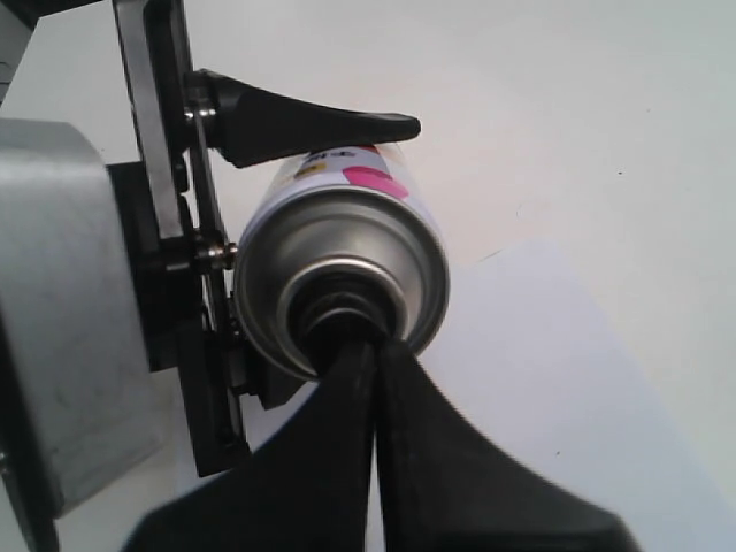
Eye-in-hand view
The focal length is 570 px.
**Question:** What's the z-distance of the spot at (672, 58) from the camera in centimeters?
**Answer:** 43.9

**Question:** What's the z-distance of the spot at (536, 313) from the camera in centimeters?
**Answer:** 30.3

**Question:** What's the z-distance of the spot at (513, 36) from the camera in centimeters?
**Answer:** 50.4

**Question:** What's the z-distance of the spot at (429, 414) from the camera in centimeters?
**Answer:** 8.5

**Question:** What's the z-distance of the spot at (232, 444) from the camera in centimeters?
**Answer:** 21.3

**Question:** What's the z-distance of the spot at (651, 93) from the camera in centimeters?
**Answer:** 41.4

